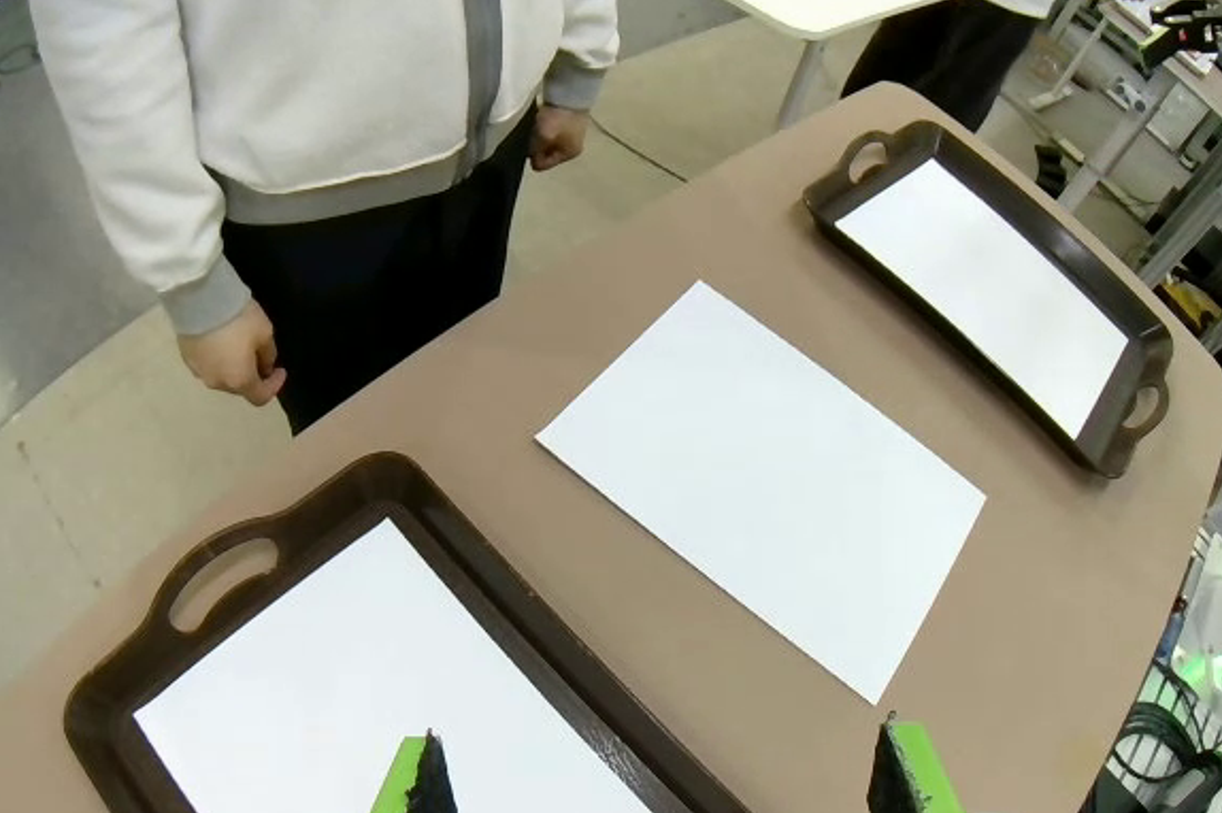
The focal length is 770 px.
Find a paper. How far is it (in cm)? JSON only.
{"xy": [750, 460], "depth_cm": 55.5}
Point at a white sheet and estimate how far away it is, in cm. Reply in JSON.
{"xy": [929, 228], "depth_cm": 70.6}
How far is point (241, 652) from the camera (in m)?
0.423
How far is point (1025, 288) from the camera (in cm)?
70.2
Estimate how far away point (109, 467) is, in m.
1.346
